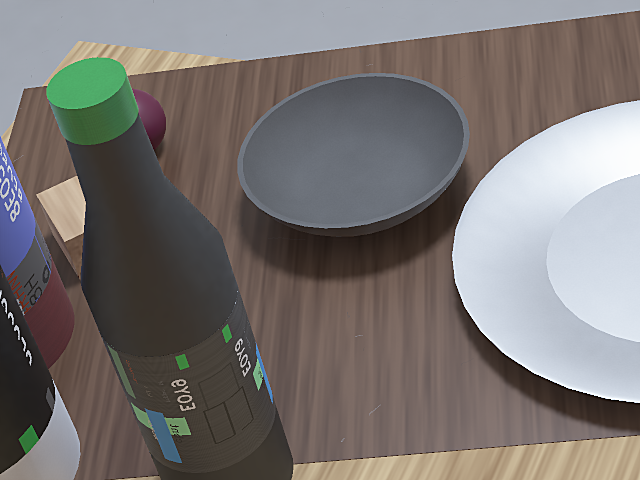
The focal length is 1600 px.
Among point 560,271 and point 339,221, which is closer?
point 560,271

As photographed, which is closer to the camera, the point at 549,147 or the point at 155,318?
the point at 155,318

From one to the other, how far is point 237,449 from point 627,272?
21.9cm

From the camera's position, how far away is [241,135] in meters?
0.918

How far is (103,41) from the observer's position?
7.981ft

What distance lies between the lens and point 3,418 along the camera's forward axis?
69.7 cm

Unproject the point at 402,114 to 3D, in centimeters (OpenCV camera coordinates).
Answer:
(4.5, -6.9, 88.1)

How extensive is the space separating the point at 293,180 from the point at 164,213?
263 mm

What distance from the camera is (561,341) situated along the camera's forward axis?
0.743m

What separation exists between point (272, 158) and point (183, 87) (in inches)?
4.57

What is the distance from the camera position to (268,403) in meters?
0.695

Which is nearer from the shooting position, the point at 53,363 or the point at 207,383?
the point at 207,383

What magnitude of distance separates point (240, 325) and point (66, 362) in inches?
7.18

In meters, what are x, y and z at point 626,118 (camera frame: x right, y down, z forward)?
(0.162, -0.064, 0.844)

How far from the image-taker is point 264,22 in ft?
7.833

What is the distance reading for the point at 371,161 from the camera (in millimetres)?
873

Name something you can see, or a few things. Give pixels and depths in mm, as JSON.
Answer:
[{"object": "bottle", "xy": [164, 294], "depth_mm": 620}]

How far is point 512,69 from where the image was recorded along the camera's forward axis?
3.000ft
